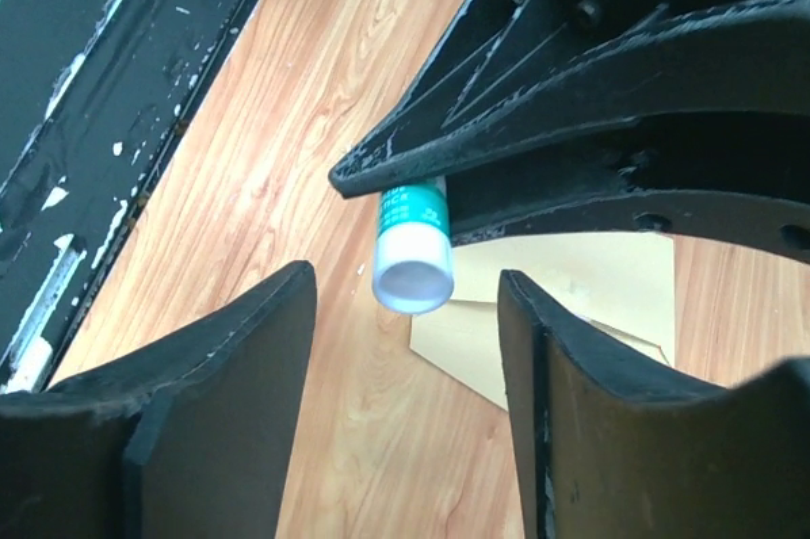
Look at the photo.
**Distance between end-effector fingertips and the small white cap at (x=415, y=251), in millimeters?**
18 mm.

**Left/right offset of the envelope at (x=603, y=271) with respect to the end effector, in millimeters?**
142 mm to the right.

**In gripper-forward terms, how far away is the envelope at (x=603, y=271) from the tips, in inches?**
6.8 in.

